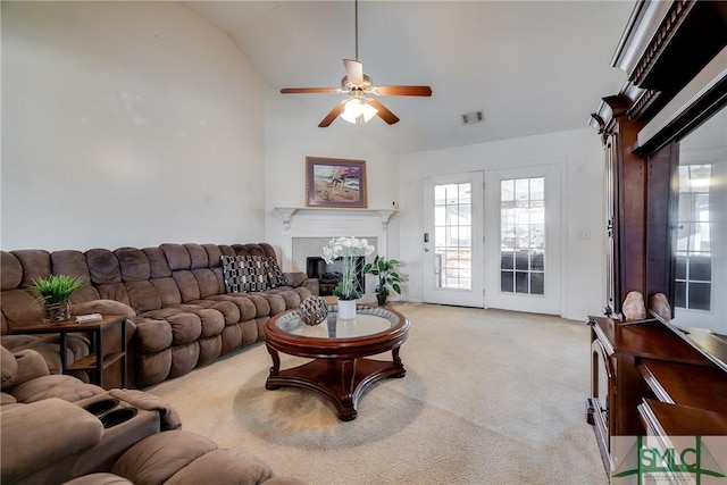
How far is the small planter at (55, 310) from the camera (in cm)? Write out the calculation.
Opposite edges: (43, 311), (70, 311)
Actual size ≈ 15.0 cm
Apparent size = 70 − 43 = 27 px
Focal length ≈ 330 px
Distance = focal length × actual size ÷ apparent size = 330 × 15.0 ÷ 27 = 183.3 cm
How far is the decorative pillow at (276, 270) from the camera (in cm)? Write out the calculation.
Opposite edges: (271, 256), (279, 287)
Actual size ≈ 38.0 cm
Apparent size = √((279 − 271)² + (287 − 256)²) = 32 px
Distance = focal length × actual size ÷ apparent size = 330 × 38.0 ÷ 32 = 391.9 cm
